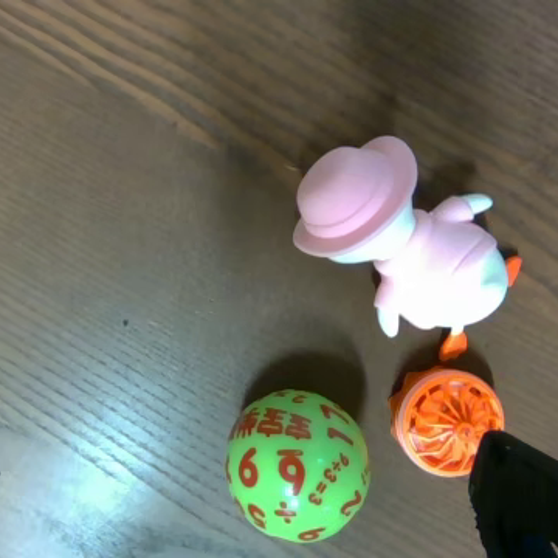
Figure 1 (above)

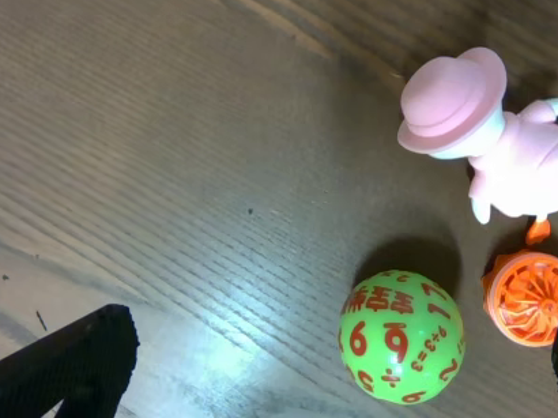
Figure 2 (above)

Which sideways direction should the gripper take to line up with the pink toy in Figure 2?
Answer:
right
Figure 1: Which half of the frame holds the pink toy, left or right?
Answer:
right
